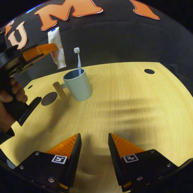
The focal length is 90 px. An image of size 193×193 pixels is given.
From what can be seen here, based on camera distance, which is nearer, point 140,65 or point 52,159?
point 52,159

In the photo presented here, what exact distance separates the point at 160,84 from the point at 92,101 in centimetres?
27.9

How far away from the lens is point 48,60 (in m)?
0.51

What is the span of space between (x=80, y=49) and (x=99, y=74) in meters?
0.22

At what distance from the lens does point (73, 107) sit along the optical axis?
0.29 m

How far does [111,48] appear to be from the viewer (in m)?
0.43

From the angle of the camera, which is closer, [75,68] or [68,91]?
[68,91]

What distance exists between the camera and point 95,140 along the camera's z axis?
0.608 feet

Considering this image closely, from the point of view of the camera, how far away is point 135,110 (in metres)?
0.23

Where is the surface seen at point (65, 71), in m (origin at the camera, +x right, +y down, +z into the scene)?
(-0.208, -0.202, 0.567)

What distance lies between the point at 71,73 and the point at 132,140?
11.39 inches

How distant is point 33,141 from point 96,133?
226 millimetres

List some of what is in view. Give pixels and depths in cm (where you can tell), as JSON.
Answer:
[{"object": "dark round coaster", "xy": [49, 98], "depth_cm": 36.7}, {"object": "mug-shaped cup", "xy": [78, 84], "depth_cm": 26.3}, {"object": "toothbrush", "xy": [78, 60]}, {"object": "toothpaste", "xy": [57, 48]}]

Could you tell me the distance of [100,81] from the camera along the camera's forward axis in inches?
15.01

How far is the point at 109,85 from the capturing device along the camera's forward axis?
0.34 m

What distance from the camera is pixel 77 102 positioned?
307mm

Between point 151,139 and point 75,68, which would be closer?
point 151,139

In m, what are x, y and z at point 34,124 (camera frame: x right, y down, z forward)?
(-0.243, 0.118, 0.263)
